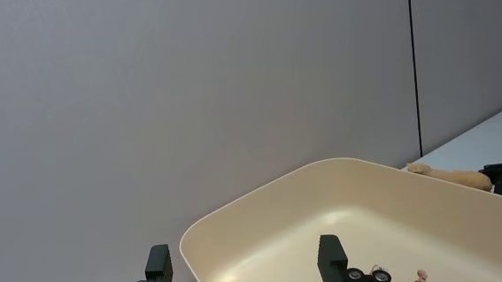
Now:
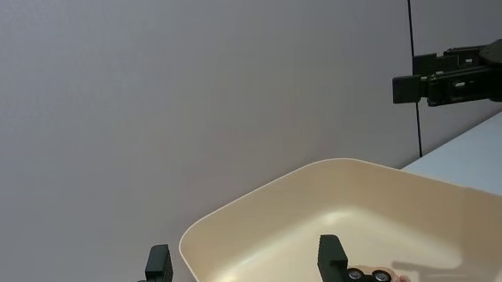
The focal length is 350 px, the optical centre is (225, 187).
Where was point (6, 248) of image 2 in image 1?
[6, 248]
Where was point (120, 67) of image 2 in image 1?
[121, 66]
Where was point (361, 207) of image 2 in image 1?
[362, 206]
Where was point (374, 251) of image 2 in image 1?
[375, 251]
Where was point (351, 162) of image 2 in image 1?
[353, 161]
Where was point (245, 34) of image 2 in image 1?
[246, 33]
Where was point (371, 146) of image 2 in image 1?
[372, 145]
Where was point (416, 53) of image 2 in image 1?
[417, 48]
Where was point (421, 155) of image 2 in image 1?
[422, 154]
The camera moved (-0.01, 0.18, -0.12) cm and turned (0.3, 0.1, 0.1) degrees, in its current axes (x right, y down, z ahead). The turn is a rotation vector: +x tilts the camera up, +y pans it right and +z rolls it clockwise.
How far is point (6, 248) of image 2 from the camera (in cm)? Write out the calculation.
Match in image 1: (6, 248)
Lens distortion: small
Corrected for the turn = (6, 248) rotated by (-0.3, -0.1, -0.1) degrees = (5, 250)
Parallax in y = 250 − 248 = 2 px, too small to triangulate
Estimated depth ≈ 31.0 cm
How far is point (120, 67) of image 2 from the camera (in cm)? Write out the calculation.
Match in image 1: (121, 66)
Lens distortion: small
Corrected for the turn = (121, 66) rotated by (-0.3, -0.1, -0.1) degrees = (120, 68)
Parallax in y = 68 − 67 = 1 px, too small to triangulate
Estimated depth ≈ 31.5 cm
